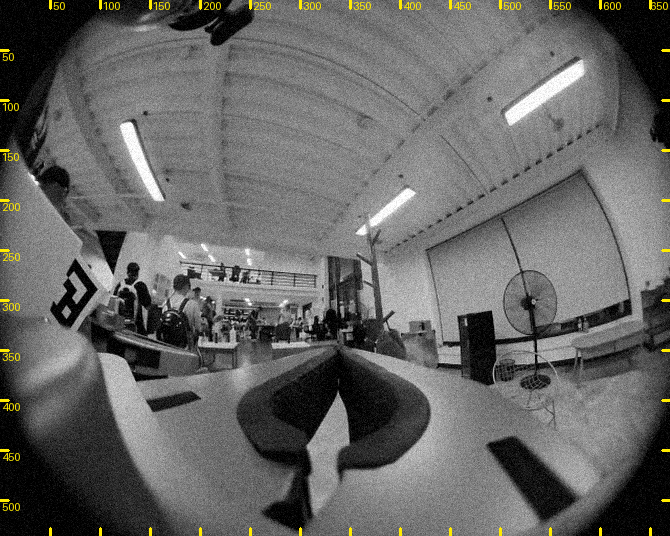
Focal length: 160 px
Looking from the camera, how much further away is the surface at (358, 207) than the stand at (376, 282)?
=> around 1.96 meters
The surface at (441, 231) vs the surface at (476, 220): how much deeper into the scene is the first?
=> around 0.72 meters
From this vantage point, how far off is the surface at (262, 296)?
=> around 5.71 meters
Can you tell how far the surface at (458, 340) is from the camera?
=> around 2.87 meters
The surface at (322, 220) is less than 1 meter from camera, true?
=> nope
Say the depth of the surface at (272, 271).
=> around 5.79 meters
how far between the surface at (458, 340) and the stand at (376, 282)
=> around 3.57 meters
